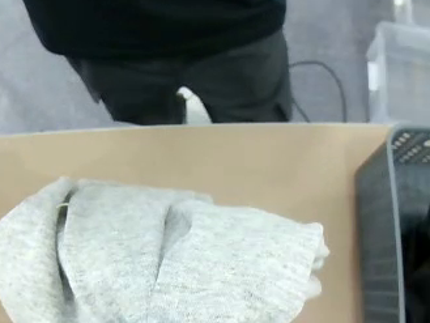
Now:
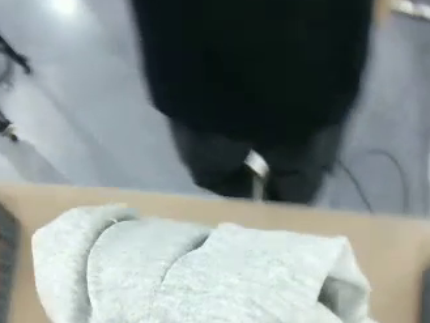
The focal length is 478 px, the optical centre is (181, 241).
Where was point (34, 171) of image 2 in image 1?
out of view
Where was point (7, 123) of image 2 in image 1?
out of view
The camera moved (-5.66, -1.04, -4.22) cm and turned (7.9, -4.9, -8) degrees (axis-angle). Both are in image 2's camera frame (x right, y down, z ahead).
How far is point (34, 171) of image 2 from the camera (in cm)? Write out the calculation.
In image 1: out of view, so can't triangulate
Estimated depth: about 161.9 cm
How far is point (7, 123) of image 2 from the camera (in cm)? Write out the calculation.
In image 1: out of view, so can't triangulate
Estimated depth: about 156.1 cm
